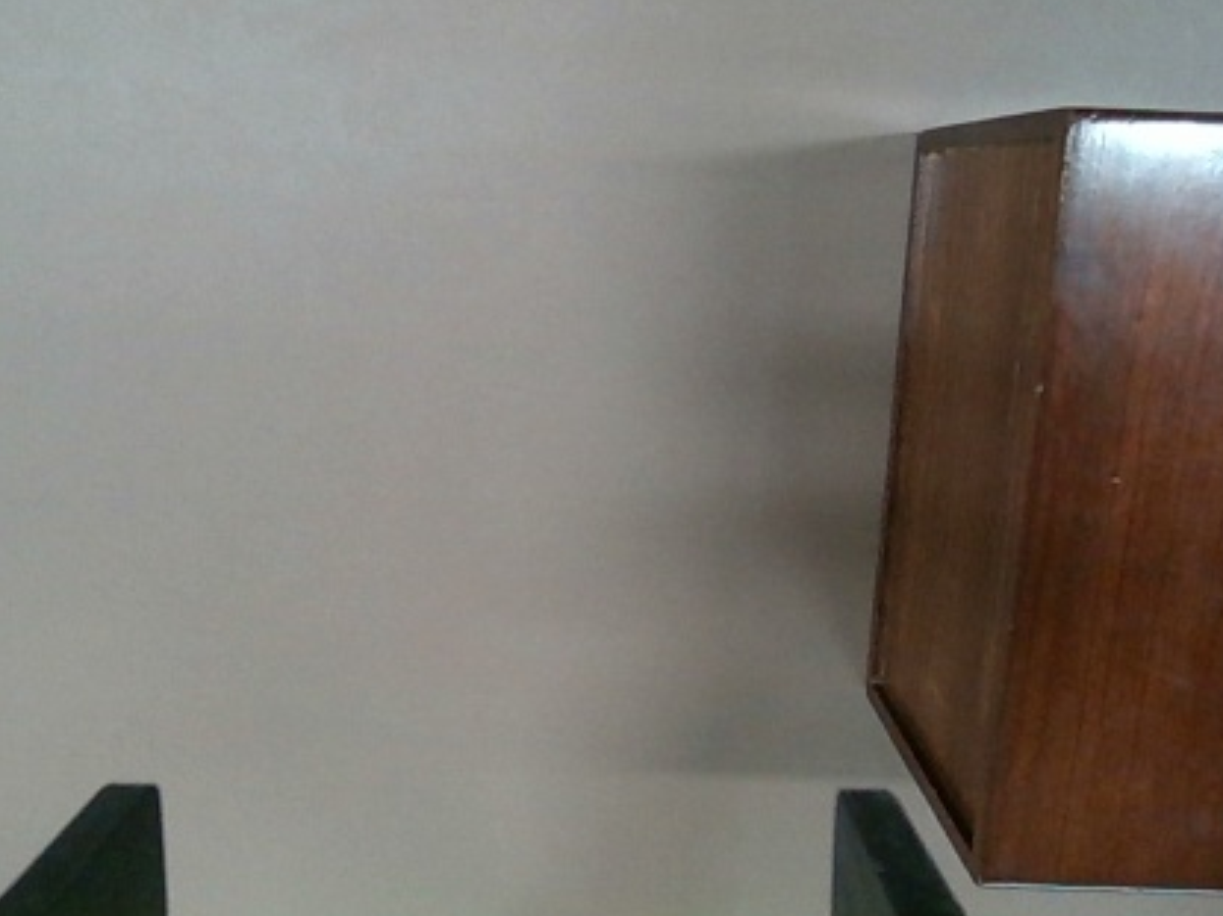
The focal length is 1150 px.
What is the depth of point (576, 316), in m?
0.681
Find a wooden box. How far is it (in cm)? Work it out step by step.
Pixel: (1192, 605)
Opposite edges: (1182, 884), (1212, 119)
Apparent size = √((1212 − 1182)² + (884 − 119)²) = 766 px
True size ≈ 33.7 cm
Distance = focal length × true size ÷ apparent size = 1150 × 33.7 ÷ 766 = 50.6 cm
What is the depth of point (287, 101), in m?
0.658
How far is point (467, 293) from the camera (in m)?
0.679
